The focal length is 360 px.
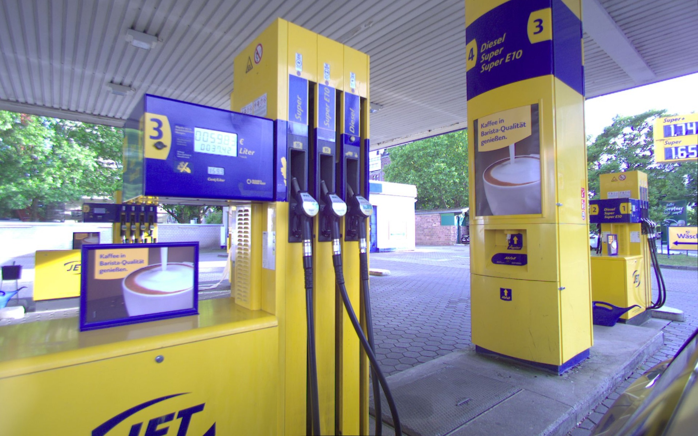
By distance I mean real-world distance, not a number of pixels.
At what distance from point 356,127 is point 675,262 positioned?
20.3 metres

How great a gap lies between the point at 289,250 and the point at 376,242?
594 centimetres

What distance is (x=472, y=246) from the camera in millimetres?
3787

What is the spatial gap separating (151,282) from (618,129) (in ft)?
86.9

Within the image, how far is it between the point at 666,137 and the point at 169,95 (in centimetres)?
2180

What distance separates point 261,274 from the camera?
28.9 ft

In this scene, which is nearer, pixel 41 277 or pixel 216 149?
pixel 216 149

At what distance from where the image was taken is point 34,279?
20.3ft

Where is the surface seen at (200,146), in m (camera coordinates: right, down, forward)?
(-0.49, -0.22, 1.24)

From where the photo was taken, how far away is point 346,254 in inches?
421

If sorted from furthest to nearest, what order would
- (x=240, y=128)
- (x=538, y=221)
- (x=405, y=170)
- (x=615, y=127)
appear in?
(x=405, y=170) > (x=615, y=127) > (x=538, y=221) > (x=240, y=128)

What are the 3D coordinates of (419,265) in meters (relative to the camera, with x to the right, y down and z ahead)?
(3.13, 2.08, 15.08)

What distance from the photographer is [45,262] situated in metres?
6.39

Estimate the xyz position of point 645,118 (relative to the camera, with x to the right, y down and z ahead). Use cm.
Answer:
(1890, -577, 2262)

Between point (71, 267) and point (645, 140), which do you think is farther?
point (645, 140)

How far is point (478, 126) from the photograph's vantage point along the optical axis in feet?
12.3

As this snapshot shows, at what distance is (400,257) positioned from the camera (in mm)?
19579

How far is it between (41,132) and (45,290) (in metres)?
29.6

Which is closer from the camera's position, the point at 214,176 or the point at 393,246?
the point at 214,176

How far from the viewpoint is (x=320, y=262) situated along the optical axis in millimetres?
10701

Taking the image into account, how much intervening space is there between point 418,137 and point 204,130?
12.3 meters

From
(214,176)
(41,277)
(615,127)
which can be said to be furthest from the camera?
(615,127)

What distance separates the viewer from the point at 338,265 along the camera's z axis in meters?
10.5
